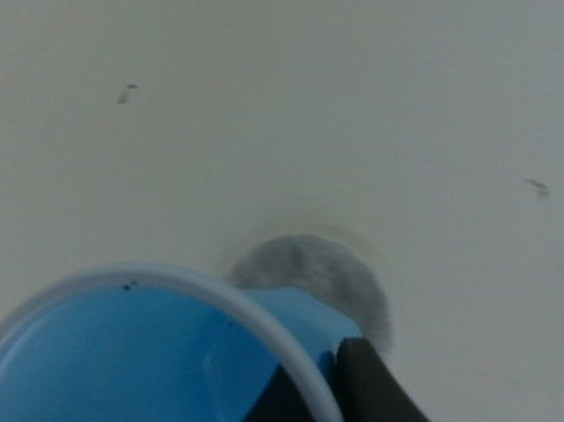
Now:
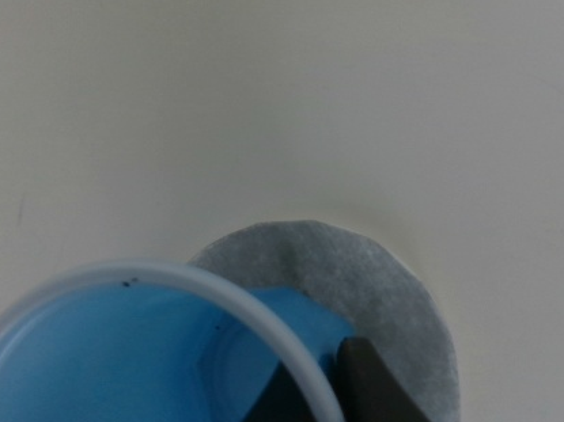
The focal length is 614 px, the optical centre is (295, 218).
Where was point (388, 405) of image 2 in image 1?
on the gripper
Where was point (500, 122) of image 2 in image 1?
[439, 190]
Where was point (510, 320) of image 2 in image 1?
[443, 299]
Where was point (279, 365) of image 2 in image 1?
on the gripper
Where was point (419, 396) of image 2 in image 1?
on the gripper
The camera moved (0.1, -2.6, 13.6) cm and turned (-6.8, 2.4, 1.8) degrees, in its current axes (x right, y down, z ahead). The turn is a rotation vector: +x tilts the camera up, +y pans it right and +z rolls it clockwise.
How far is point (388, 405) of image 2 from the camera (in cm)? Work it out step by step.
In image 1: it moves with the camera, so can't triangulate
Estimated depth ~ 9.1 cm
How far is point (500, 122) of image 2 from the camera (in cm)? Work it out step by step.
In image 1: (439, 190)
Lens distortion: small
Corrected for the turn = (439, 190) rotated by (6.8, -2.4, -1.8) degrees = (412, 113)
Parallax in x = 412 - 500 = -88 px
Pixels from centre = 412 - 295 = 117 px
Depth = (focal length * move right - pixels from centre * move ahead) / parallax = (614 * 0.1 - 117 * 13.6) / (-88) = (61.4 - 1591.2) / (-88) = -1529.8 / (-88) = 17.4 cm
